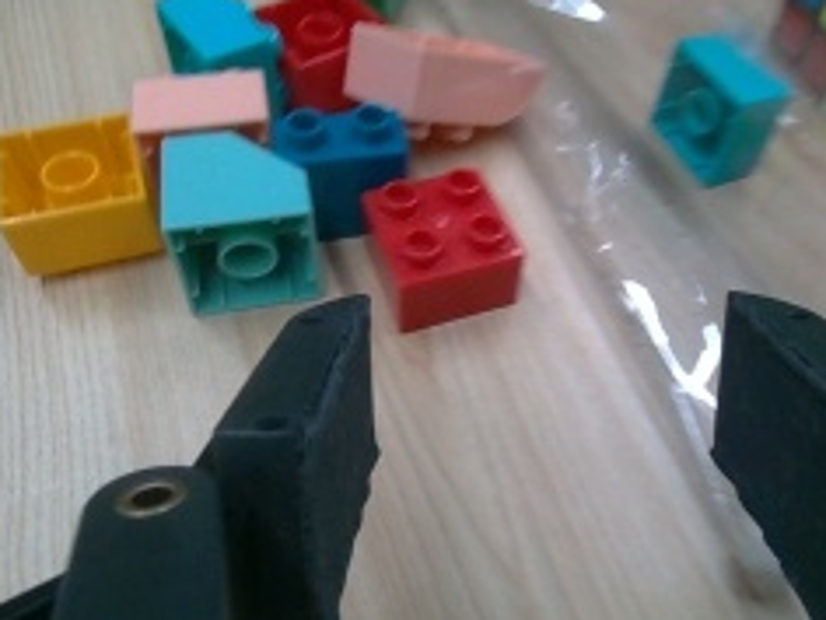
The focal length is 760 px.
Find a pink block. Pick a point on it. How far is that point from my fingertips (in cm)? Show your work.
Where the fingertips would meet: pixel (545, 356), depth ~ 11.2 cm
Pink block: pixel (446, 78), depth ~ 20.1 cm
Forward = object depth - fingertip depth = 20.1 - 11.2 = 8.9 cm
Right of the fingertips ~ -1.9 cm
Down from the fingertips ~ -6.7 cm
Straight-line distance = sqrt(forward**2 + right**2 + down**2) = sqrt(8.9**2 + (-1.9)**2 + (-6.7)**2) = 11.3 cm
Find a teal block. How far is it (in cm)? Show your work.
Position in the image: (236, 194)
Edge pixels: (224, 136), (250, 306)
Apparent span = sqrt((250 - 224)**2 + (306 - 136)**2) = 172 px
Physical span ~ 4.1 cm
Distance = focal length * physical span / apparent span = 760 * 4.1 / 172 = 18.1 cm
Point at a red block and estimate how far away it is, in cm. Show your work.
Position in the image: (442, 243)
Edge pixels: (427, 180), (465, 315)
Apparent span = sqrt((465 - 427)**2 + (315 - 180)**2) = 140 px
Physical span ~ 3.5 cm
Distance = focal length * physical span / apparent span = 760 * 3.5 / 140 = 19.0 cm
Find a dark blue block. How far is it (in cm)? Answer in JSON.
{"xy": [348, 148], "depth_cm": 18.3}
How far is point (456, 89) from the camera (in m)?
0.205
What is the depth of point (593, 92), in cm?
24.9
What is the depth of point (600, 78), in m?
0.254
